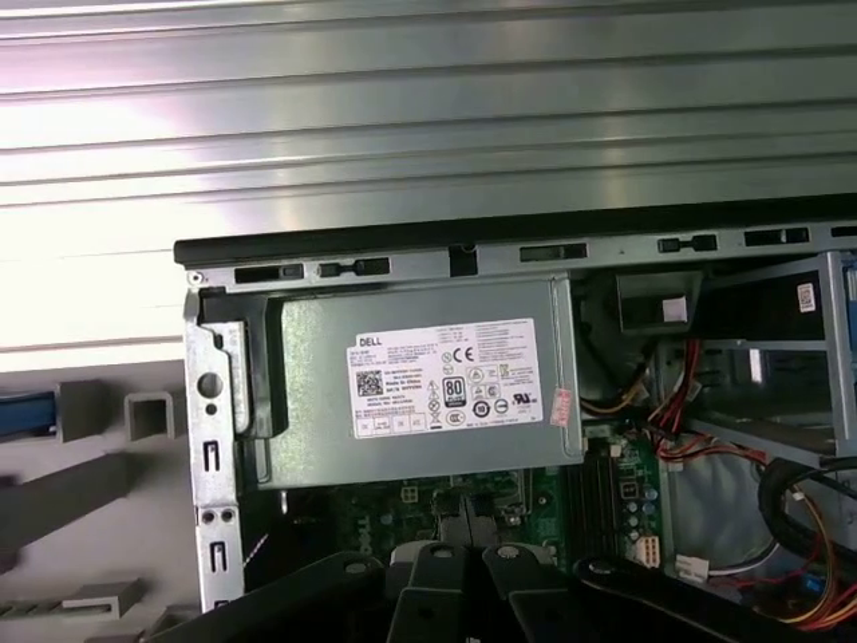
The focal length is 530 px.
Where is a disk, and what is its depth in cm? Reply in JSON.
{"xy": [27, 411], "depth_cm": 30.3}
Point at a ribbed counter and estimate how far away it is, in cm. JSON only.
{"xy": [429, 121], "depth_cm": 37.6}
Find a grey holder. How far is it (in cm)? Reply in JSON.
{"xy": [149, 417], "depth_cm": 33.7}
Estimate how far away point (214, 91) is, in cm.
37.4
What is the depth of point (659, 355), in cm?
36.3
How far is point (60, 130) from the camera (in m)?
0.37
